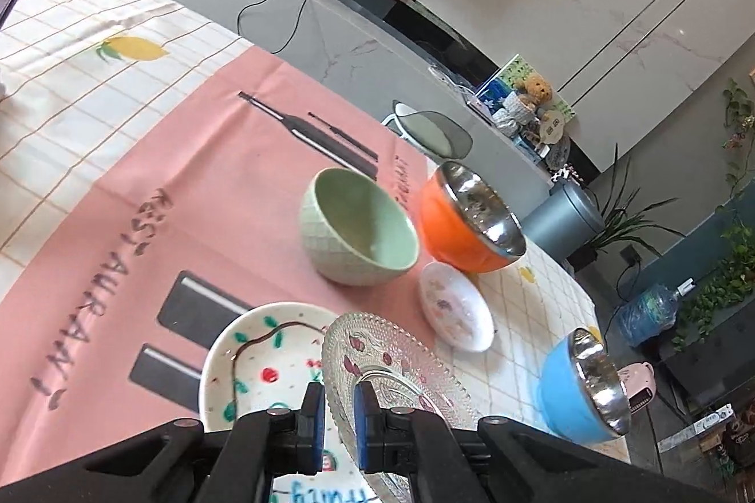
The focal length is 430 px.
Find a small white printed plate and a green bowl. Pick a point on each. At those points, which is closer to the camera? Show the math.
Small white printed plate: pixel (458, 304), depth ≈ 40.4 cm
Green bowl: pixel (360, 230), depth ≈ 34.7 cm
Depths: 34.7 < 40.4
Answer: green bowl
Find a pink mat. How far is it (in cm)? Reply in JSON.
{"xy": [114, 230], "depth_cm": 23.2}
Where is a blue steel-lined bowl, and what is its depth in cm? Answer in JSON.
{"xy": [578, 390], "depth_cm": 34.1}
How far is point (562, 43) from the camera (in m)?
1.35
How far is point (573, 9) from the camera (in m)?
1.24
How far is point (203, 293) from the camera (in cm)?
24.8
